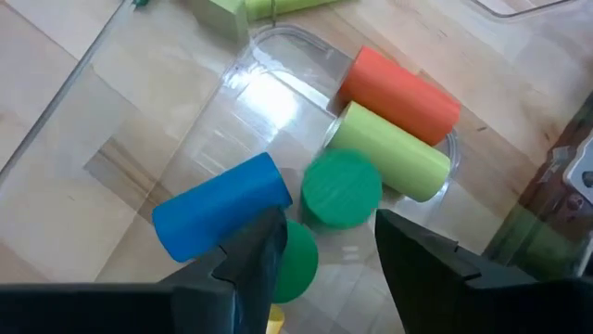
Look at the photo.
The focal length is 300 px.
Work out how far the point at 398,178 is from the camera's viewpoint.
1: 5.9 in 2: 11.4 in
1

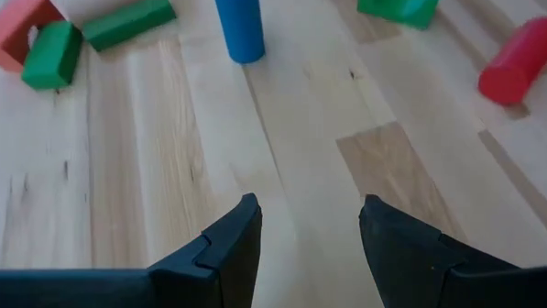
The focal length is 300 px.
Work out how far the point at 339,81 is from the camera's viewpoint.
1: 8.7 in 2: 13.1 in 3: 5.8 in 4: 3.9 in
1

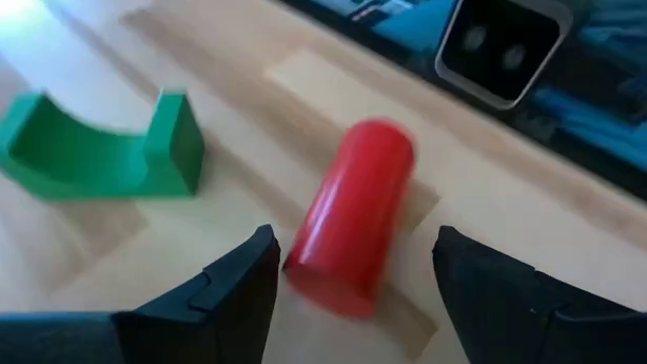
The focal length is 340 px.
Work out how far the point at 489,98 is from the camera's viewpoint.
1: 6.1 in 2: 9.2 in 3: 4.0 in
1

